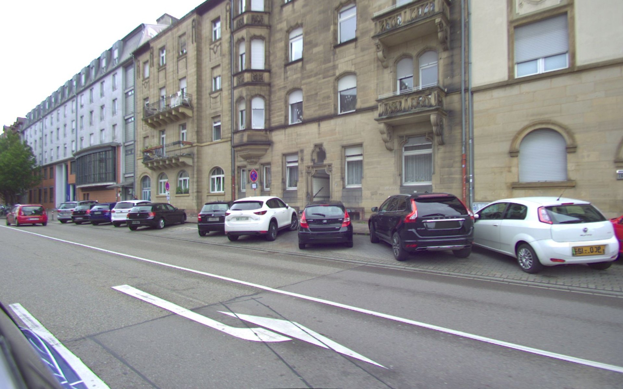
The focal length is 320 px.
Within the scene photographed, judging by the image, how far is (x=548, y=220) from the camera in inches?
251

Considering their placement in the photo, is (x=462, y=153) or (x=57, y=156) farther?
(x=57, y=156)

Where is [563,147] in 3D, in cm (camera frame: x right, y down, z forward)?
(880, -154, 1109)

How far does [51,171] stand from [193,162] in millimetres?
42776

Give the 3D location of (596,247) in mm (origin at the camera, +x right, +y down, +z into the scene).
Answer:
(5421, 984, 6062)

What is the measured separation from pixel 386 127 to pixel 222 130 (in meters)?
13.1

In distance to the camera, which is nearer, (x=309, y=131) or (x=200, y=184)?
(x=309, y=131)

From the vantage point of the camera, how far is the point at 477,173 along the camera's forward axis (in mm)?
12565

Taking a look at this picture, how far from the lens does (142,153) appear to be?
27751 mm

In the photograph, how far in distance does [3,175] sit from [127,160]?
1124 inches

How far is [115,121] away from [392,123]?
33140 millimetres

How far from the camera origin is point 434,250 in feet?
24.2

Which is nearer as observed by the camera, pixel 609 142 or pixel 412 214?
pixel 412 214

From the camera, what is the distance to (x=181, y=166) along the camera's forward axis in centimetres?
2520

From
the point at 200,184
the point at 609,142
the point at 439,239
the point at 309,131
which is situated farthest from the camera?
the point at 200,184

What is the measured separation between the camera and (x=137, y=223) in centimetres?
1699

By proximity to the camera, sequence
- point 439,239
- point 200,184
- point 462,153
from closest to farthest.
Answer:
1. point 439,239
2. point 462,153
3. point 200,184

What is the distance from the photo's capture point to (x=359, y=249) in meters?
10.2

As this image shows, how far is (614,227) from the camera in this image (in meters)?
6.17

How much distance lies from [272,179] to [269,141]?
7.63ft

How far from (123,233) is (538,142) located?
19226mm

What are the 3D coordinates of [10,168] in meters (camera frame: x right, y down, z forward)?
(-42.90, -3.50, 46.93)

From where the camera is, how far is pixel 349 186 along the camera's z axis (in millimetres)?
16581
